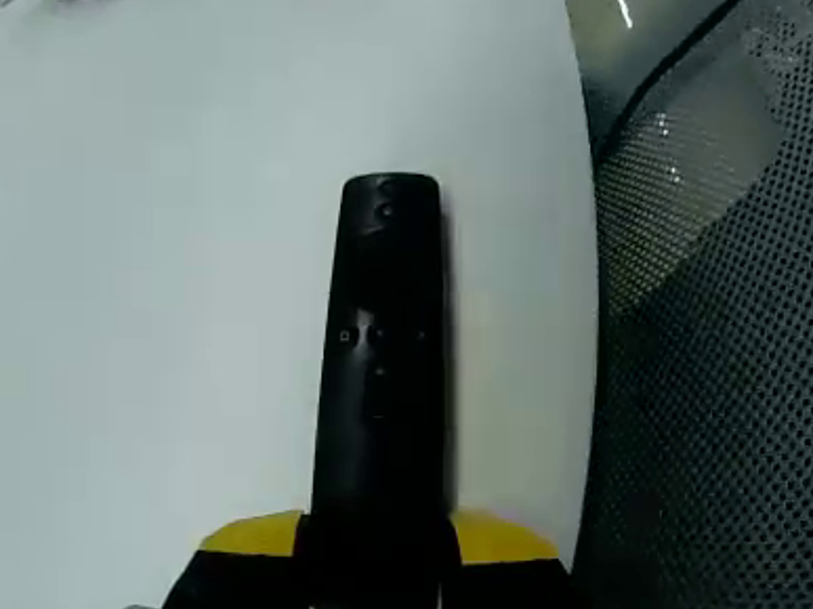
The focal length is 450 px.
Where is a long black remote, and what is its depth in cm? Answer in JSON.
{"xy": [372, 536], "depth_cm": 10.7}
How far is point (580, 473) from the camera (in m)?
0.13
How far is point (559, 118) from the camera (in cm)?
20.0
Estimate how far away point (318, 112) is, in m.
0.21
